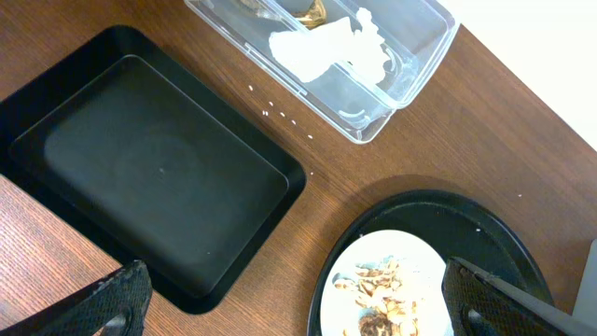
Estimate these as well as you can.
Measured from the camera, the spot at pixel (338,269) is 13.8 inches away.
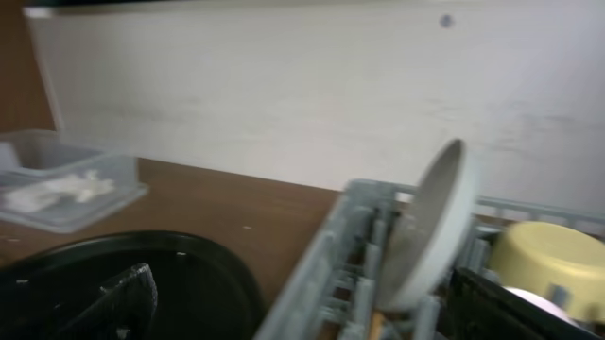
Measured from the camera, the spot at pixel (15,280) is 15.0 inches away.
